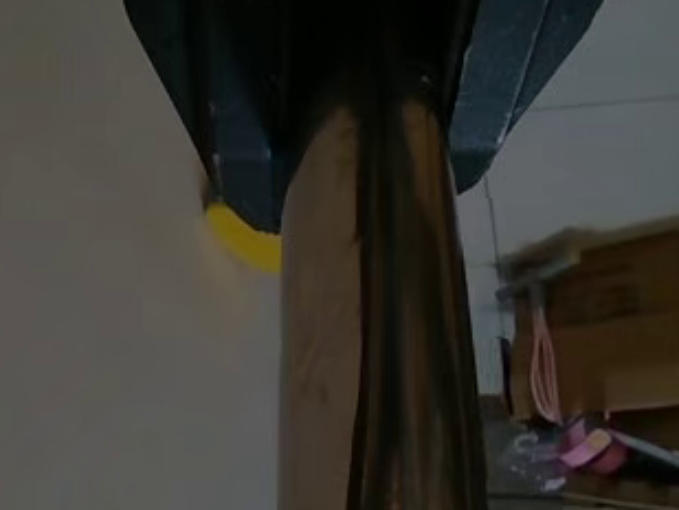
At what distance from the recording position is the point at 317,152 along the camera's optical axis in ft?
0.244

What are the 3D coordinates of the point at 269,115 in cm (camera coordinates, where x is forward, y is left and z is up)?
(7.8, 0.6, 1.2)

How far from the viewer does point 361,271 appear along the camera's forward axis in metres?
0.068

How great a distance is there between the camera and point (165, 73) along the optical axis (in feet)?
0.252

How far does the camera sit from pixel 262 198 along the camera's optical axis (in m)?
0.085

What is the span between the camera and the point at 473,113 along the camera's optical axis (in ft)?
0.254

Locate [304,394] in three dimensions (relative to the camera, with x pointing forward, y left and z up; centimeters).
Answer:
(6.8, 0.3, -1.1)

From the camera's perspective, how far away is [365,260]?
0.068 meters

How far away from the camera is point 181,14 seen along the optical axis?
0.232 feet

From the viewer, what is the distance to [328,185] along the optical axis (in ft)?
0.238

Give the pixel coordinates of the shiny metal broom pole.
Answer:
(376,328)
